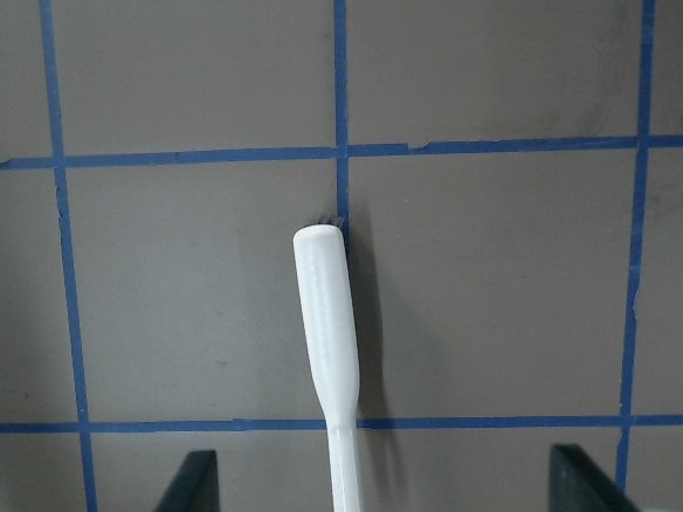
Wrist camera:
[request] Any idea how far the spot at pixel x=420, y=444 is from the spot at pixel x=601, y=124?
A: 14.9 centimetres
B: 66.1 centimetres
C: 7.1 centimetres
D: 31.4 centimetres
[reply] D: 31.4 centimetres
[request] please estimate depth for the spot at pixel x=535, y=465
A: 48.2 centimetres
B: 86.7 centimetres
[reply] A: 48.2 centimetres
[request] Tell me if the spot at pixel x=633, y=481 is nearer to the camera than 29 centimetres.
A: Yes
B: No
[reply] B: No
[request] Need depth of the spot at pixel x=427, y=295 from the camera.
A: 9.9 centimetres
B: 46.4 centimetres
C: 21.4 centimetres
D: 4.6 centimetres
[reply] B: 46.4 centimetres
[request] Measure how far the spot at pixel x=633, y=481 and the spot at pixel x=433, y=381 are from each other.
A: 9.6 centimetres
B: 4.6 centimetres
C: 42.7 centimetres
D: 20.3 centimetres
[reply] D: 20.3 centimetres
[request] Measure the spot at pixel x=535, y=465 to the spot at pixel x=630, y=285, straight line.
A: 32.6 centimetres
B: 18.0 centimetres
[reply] B: 18.0 centimetres
